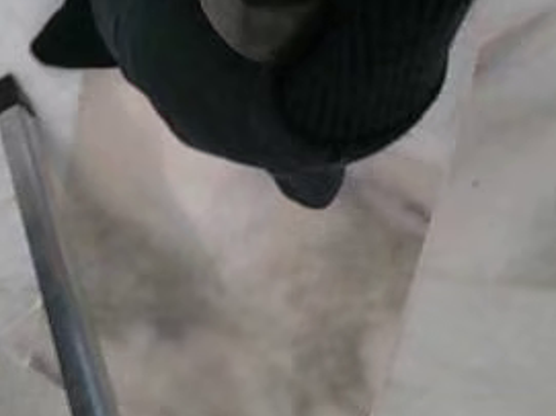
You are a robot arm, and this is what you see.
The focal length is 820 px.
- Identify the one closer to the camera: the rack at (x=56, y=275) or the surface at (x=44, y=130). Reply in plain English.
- Depth-wise, of the rack at (x=56, y=275) and the surface at (x=44, y=130), the nearer is the rack at (x=56, y=275).
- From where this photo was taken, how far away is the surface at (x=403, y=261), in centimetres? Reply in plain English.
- The surface at (x=403, y=261) lies at roughly 68.4 centimetres from the camera.
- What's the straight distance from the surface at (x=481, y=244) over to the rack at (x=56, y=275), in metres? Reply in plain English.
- Between the surface at (x=481, y=244) and the rack at (x=56, y=275), the distance is 0.363 metres.
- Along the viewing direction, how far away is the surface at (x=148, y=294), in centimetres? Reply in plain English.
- In camera coordinates, the surface at (x=148, y=294) has a depth of 66.3 centimetres.
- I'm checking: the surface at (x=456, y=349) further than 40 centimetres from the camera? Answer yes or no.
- Yes.
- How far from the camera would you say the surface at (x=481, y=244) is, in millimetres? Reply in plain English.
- The surface at (x=481, y=244) sits 688 millimetres from the camera.
